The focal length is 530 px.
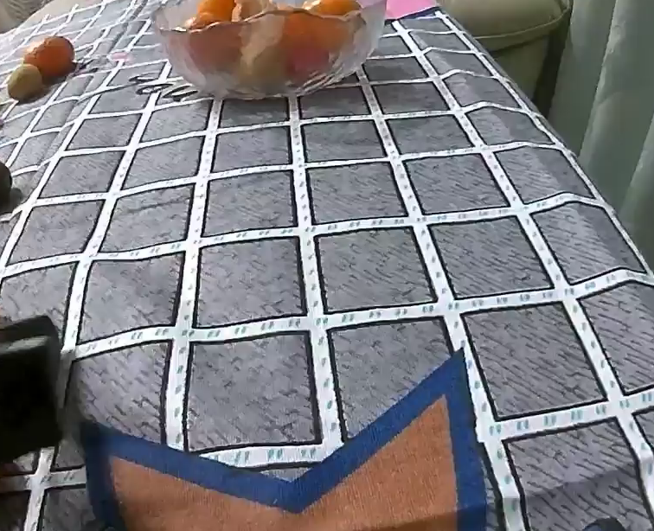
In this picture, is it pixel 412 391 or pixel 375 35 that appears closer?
pixel 412 391

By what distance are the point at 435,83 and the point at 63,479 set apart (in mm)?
255

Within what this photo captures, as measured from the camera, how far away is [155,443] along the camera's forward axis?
124 mm

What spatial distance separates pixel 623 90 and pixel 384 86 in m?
0.583

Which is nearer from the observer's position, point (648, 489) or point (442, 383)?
point (648, 489)

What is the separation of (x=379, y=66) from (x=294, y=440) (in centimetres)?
24.3

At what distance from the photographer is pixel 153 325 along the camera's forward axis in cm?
15.3

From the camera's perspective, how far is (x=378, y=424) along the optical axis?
12.6cm

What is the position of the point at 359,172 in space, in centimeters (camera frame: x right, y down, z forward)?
(1.3, -3.7, 21.0)

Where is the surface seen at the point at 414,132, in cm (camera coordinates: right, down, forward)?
(3.9, -6.1, 23.5)

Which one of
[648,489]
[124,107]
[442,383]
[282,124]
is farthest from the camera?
[124,107]

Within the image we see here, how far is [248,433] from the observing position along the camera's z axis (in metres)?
0.125

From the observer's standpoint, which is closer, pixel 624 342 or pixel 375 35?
pixel 624 342

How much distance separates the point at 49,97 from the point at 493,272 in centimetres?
30.4

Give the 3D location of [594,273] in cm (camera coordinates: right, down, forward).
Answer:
(8.6, 0.0, 15.8)

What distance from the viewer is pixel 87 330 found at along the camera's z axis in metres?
0.154

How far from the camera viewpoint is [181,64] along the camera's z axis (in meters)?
0.253

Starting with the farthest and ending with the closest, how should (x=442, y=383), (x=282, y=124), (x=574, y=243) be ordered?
(x=282, y=124), (x=574, y=243), (x=442, y=383)

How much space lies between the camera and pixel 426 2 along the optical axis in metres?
0.409

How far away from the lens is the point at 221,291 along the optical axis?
0.163 metres

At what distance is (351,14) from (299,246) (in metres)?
0.130

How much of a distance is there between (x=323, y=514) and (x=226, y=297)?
7.6 cm

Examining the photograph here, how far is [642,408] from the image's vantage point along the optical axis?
121 mm
